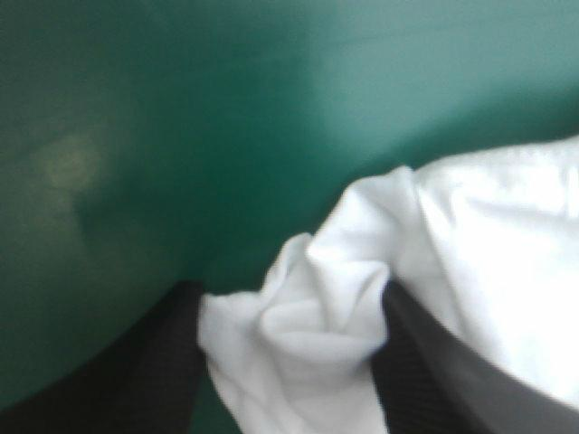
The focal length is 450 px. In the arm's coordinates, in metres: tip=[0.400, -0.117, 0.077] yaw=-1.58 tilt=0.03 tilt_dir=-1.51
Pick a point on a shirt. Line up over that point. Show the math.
Shirt: pixel (312, 316)
Going straight down, the gripper lands at: (291, 312)
Gap right in the picture ≈ 0.005 m
Gap up in the picture ≈ 0.001 m
Picture right, in the arm's axes = (cos(yaw), sin(yaw)) = (cos(-1.58), sin(-1.58)) = (-0.009, -1.000)
Picture up, in the arm's axes = (-sin(yaw), cos(yaw)) = (1.000, -0.009)
Move = gap right * picture right + gap up * picture up = 0.005 * (-0.009, -1.000) + 0.001 * (1.000, -0.009) = (0.001, -0.005) m
Goal = tip + move = (0.400, -0.117) + (0.001, -0.005) = (0.401, -0.122) m
Length of the move = sqrt(0.001^2 + (-0.005)^2) = 0.005 m
Lined up before moving (within 0.02 m)? 0.005 < 0.02, so yes
